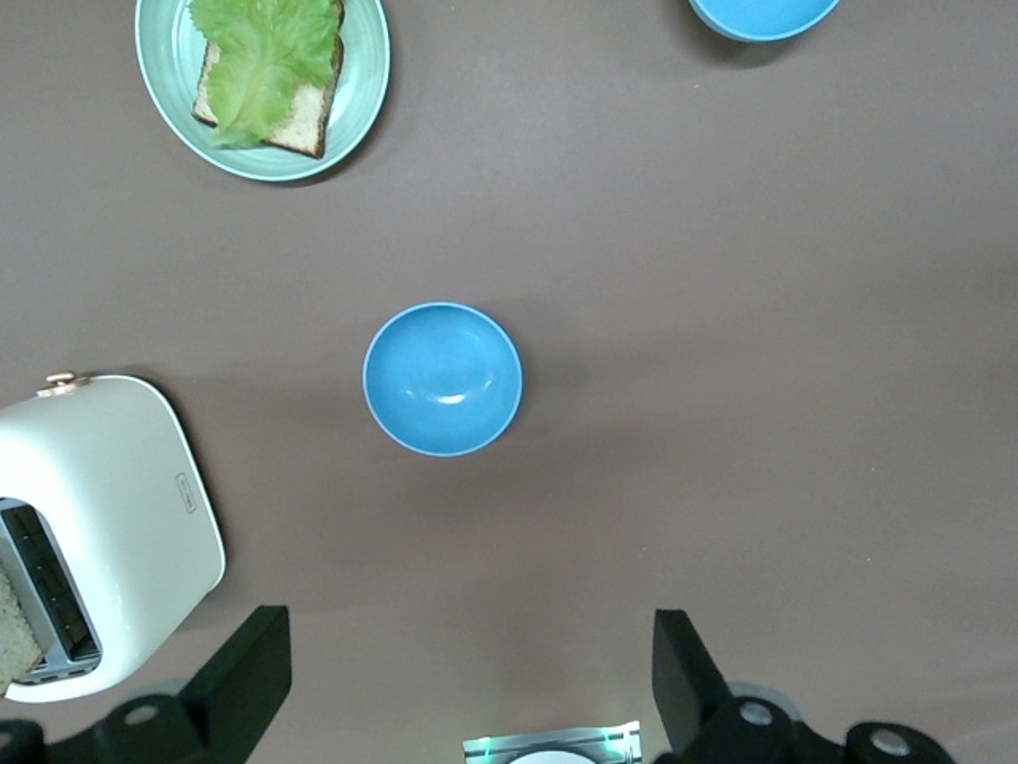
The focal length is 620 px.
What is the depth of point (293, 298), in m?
0.556
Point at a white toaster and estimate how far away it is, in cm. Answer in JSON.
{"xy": [97, 532], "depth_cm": 44.8}
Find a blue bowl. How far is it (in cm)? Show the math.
Position in the image: (442, 379)
Opposite edges: (363, 379), (522, 379)
Size in pixels = 522 - 363 = 159 px
True size: about 13.7 cm
Distance = focal length * true size / size in pixels = 620 * 13.7 / 159 = 53.4 cm
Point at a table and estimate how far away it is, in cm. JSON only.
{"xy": [718, 320], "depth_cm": 56.3}
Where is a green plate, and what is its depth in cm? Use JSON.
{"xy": [363, 80], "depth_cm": 50.2}
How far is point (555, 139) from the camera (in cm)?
52.4
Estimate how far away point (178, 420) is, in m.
0.583
